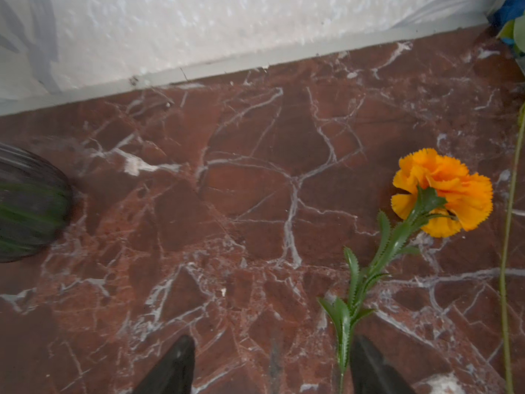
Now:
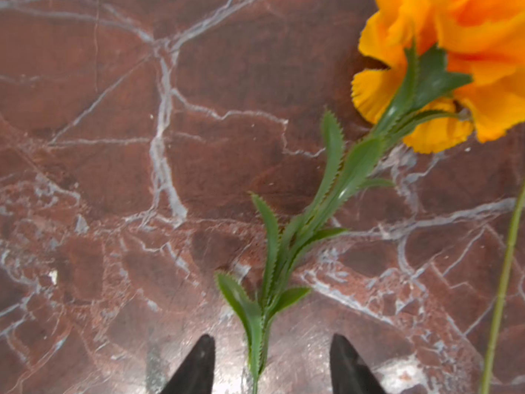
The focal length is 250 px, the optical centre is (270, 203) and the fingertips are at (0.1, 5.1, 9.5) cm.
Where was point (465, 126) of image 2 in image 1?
[457, 223]
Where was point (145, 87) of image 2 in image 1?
[284, 197]
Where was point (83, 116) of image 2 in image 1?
[253, 209]
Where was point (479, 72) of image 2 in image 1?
[448, 197]
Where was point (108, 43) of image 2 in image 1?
[269, 177]
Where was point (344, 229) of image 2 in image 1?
[394, 278]
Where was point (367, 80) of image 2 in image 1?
[399, 199]
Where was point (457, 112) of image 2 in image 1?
[450, 215]
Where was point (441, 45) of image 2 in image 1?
[431, 186]
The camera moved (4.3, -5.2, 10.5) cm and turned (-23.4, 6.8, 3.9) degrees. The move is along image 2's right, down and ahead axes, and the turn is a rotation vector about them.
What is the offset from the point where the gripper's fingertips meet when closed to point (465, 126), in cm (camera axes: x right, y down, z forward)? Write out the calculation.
Same point in image 1: (457, 223)
Lens distortion: small
With the camera's turn undone = (457, 223) rotated by (23.4, -6.8, -3.9) degrees = (421, 108)
Disparity in x = 421 - 465 = -44 px
Pixels from centre = 421 - 270 = 151 px
Depth = (focal length * move right - pixels from centre * move ahead) / disparity = (250 * 4.3 - 151 * 10.5) / (-44) = (1075 - 1585.5) / (-44) = -510.5 / (-44) = 11.6 cm
Right of the camera: about 9.1 cm
Down from the camera: about -3.3 cm
From the fingertips = (right, down, depth) - fingertips = (9.1, -3.3, 11.6) - (0.1, 5.1, 9.5) = (9.0, -8.4, 2.1) cm
Between the fingers? no
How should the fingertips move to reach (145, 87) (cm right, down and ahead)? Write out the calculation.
Same point in image 1: (284, 197)
Lens distortion: small
With the camera's turn undone = (284, 197) rotated by (23.4, -6.8, -3.9) degrees = (250, 88)
Disparity in x = 250 - 145 = 105 px
Pixels from centre = 250 - 270 = -20 px
Depth = (focal length * move right - pixels from centre * move ahead) / disparity = (250 * 4.3 - (-20) * 10.5) / 105 = (1075 - (-210)) / 105 = 1285 / 105 = 12.2 cm
Right of the camera: about -6.1 cm
Down from the camera: about -5.3 cm
From the fingertips = (right, down, depth) - fingertips = (-6.1, -5.3, 12.2) - (0.1, 5.1, 9.5) = (-6.2, -10.4, 2.7) cm
Between the fingers? no
